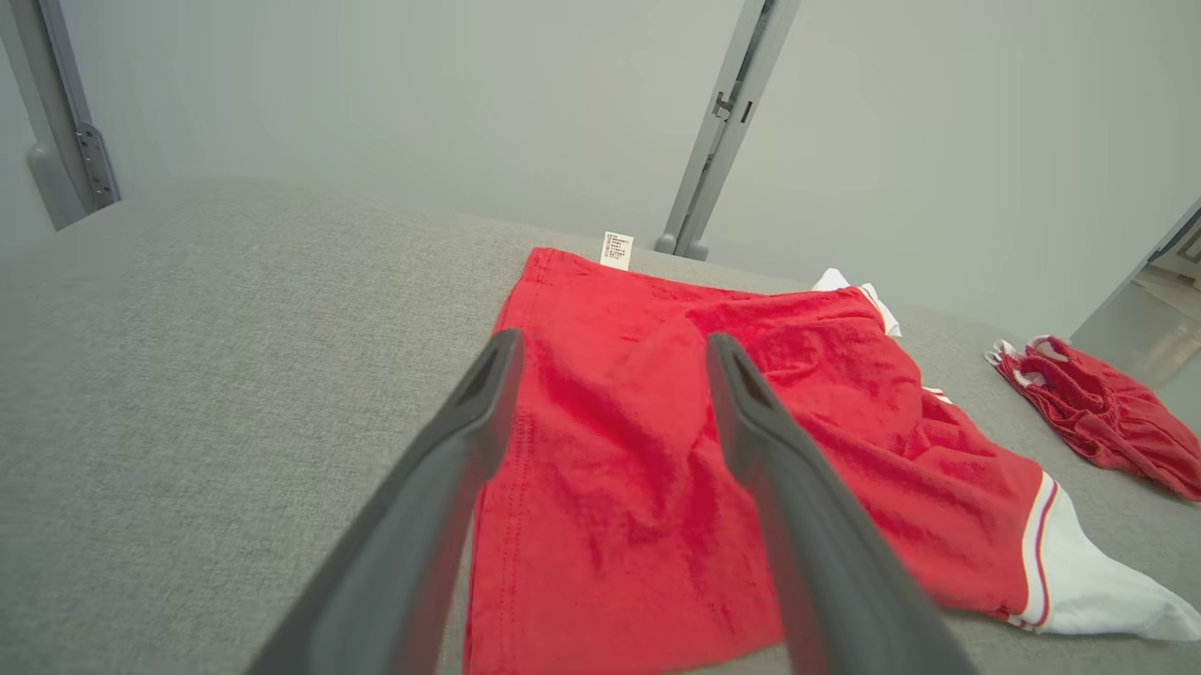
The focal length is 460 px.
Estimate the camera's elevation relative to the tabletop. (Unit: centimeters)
about 20.7 centimeters
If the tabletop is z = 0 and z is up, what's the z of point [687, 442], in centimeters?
about 3.0 centimeters
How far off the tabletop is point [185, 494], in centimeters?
about 0.0 centimeters
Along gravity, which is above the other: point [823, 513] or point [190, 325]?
point [823, 513]
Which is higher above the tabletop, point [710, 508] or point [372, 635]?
point [372, 635]
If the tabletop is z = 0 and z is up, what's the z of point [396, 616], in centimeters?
about 14.3 centimeters
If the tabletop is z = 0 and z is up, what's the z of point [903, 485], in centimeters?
about 1.9 centimeters
